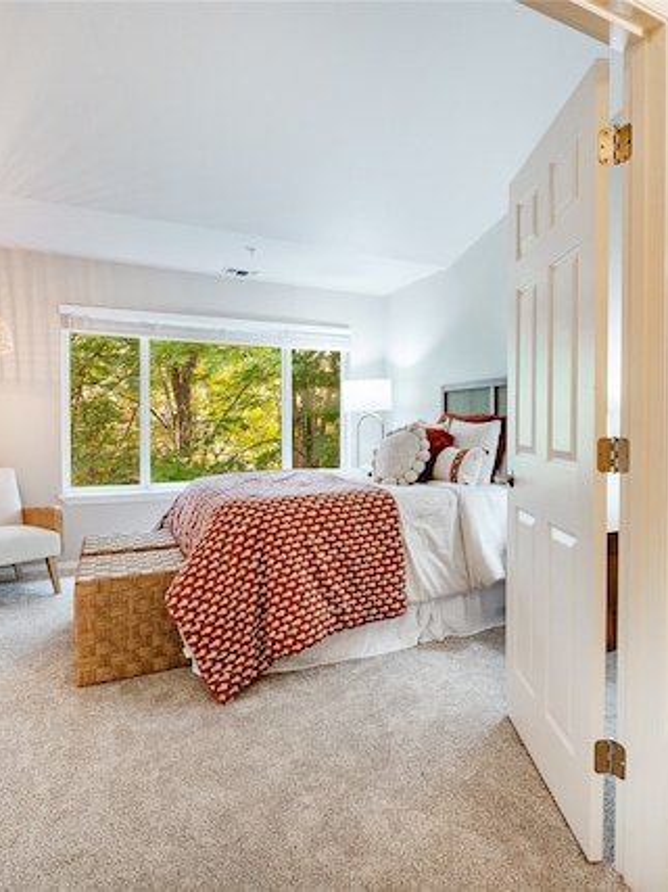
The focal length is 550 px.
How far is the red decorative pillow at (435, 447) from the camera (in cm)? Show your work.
Edge pixels: (434, 426), (426, 481)
Actual size: about 34.7 cm
Size in the image = sqrt((434 - 426)^2 + (481 - 426)^2) = 56 px
Depth = focal length * actual size / size in the image = 550 * 34.7 / 56 = 340.8 cm
